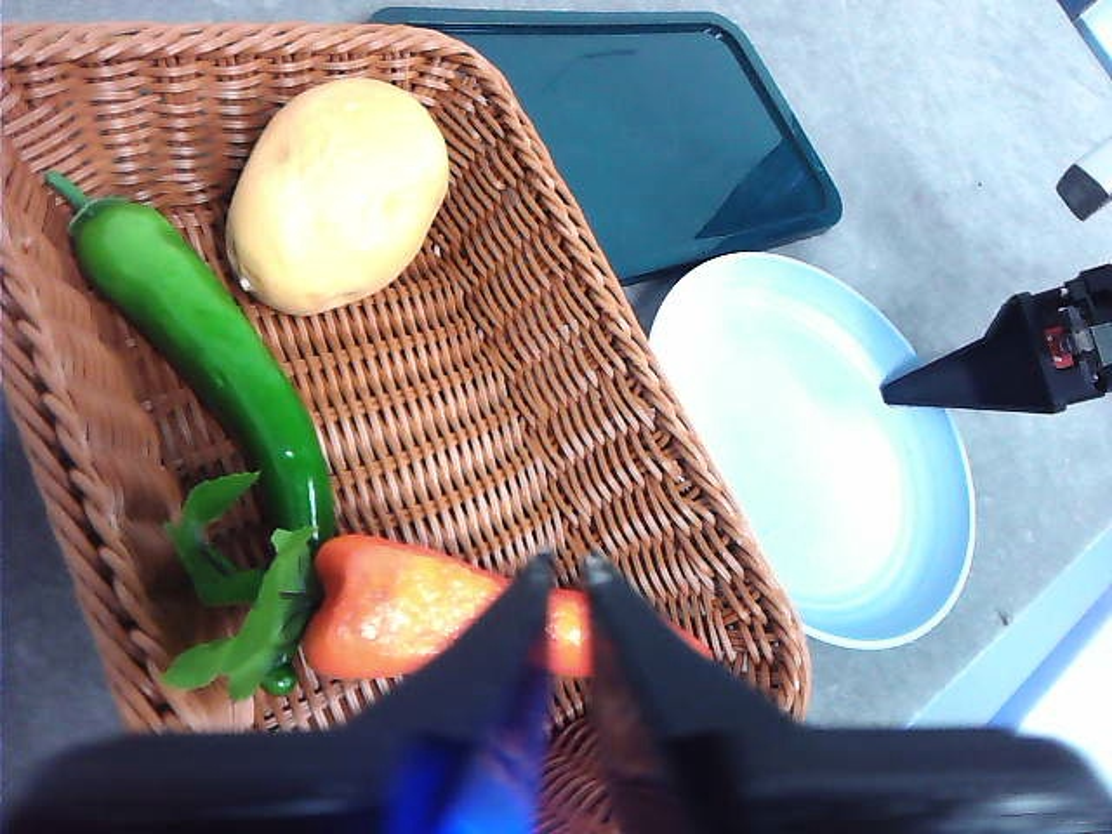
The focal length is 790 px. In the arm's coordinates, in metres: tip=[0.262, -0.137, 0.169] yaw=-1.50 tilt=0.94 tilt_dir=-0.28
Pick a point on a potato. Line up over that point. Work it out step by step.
Potato: at (339, 195)
Going straight down, the gripper lands at: (370, 711)
Error right in the picture ≈ -0.042 m
Error up in the picture ≈ 0.144 m
Picture right, in the arm's axes = (cos(yaw), sin(yaw)) = (cos(-1.50), sin(-1.50)) = (0.071, -0.997)
Picture up, in the arm's axes = (-sin(yaw), cos(yaw)) = (0.997, 0.071)
Move = error right · picture right + error up · picture up = -0.042 · (0.071, -0.997) + 0.144 · (0.997, 0.071) = (0.141, 0.052) m
Target = tip + move = (0.262, -0.137) + (0.141, 0.052) = (0.403, -0.085) m
Distance to move = √(0.141² + 0.052²) = 0.150 m
Lined up to begin with (within 0.02 m)? 0.150 ≥ 0.02, so no
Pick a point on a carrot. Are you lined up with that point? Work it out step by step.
Carrot: at (409, 608)
Going straight down, the gripper lands at: (370, 711)
Error right in the picture ≈ -0.005 m, ignoring height (the point only appears right of the landing spot because of the viewpoint)
Error up in the picture ≈ 0.017 m
Picture right, in the arm's axes = (cos(yaw), sin(yaw)) = (cos(-1.50), sin(-1.50)) = (0.071, -0.997)
Picture up, in the arm's axes = (-sin(yaw), cos(yaw)) = (0.997, 0.071)
Move = error right · picture right + error up · picture up = -0.005 · (0.071, -0.997) + 0.017 · (0.997, 0.071) = (0.017, 0.006) m
Target = tip + move = (0.262, -0.137) + (0.017, 0.006) = (0.279, -0.131) m
Distance to move = √(0.017² + 0.006²) = 0.018 m
Lined up (within 0.02 m)? 0.018 < 0.02, so yes
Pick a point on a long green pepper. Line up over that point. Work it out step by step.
Long green pepper: at (200, 320)
Going straight down, the gripper lands at: (370, 711)
Error right in the picture ≈ -0.074 m
Error up in the picture ≈ 0.104 m
Picture right, in the arm's axes = (cos(yaw), sin(yaw)) = (cos(-1.50), sin(-1.50)) = (0.071, -0.997)
Picture up, in the arm's axes = (-sin(yaw), cos(yaw)) = (0.997, 0.071)
Move = error right · picture right + error up · picture up = -0.074 · (0.071, -0.997) + 0.104 · (0.997, 0.071) = (0.098, 0.081) m
Target = tip + move = (0.262, -0.137) + (0.098, 0.081) = (0.360, -0.056) m
Distance to move = √(0.098² + 0.081²) = 0.127 m
Lined up to begin with (within 0.02 m)? 0.127 ≥ 0.02, so no
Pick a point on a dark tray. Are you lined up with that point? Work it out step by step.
Dark tray: at (669, 131)
Going straight down, the gripper lands at: (370, 711)
Error right in the picture ≈ 0.134 m
Error up in the picture ≈ 0.321 m
Picture right, in the arm's axes = (cos(yaw), sin(yaw)) = (cos(-1.50), sin(-1.50)) = (0.071, -0.997)
Picture up, in the arm's axes = (-sin(yaw), cos(yaw)) = (0.997, 0.071)
Move = error right · picture right + error up · picture up = 0.134 · (0.071, -0.997) + 0.321 · (0.997, 0.071) = (0.330, -0.111) m
Target = tip + move = (0.262, -0.137) + (0.330, -0.111) = (0.592, -0.248) m
Distance to move = √(0.330² + (-0.111)²) = 0.348 m
Lined up (within 0.02 m)? 0.348 ≥ 0.02, so no
